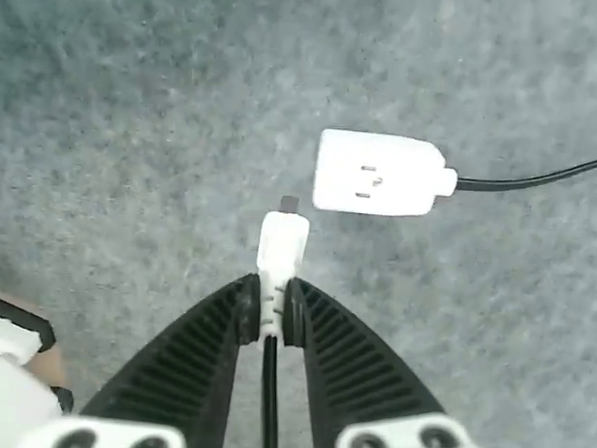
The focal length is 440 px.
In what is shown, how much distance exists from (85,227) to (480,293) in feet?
0.643

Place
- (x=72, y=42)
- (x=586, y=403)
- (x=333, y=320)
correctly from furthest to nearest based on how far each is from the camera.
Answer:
(x=586, y=403), (x=72, y=42), (x=333, y=320)

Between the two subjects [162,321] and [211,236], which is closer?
[211,236]

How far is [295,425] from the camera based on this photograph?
270 mm

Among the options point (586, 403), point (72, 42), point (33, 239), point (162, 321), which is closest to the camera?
point (72, 42)

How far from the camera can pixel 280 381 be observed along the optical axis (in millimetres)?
253

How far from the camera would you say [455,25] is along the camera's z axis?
0.542ft

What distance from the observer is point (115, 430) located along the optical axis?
0.073 meters

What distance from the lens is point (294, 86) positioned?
0.581ft

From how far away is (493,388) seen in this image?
250mm

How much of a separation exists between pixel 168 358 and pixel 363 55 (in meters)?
0.133

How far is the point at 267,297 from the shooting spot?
0.434 feet

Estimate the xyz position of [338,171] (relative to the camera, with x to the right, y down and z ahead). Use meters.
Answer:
(0.016, -0.021, 0.174)

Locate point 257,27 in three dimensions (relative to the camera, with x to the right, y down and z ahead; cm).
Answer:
(-1.6, -7.5, 16.7)

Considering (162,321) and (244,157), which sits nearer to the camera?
(244,157)

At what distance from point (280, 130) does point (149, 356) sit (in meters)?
0.117

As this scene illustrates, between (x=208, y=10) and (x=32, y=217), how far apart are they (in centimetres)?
12.8

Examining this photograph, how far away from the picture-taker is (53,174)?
0.198 metres

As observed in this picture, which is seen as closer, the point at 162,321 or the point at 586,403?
the point at 162,321

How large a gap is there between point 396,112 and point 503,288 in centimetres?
10.7

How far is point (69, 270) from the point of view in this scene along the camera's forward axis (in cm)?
22.2

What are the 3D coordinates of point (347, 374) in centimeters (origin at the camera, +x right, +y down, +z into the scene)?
(1.0, 3.2, 9.4)

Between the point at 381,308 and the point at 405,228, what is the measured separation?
0.156 ft
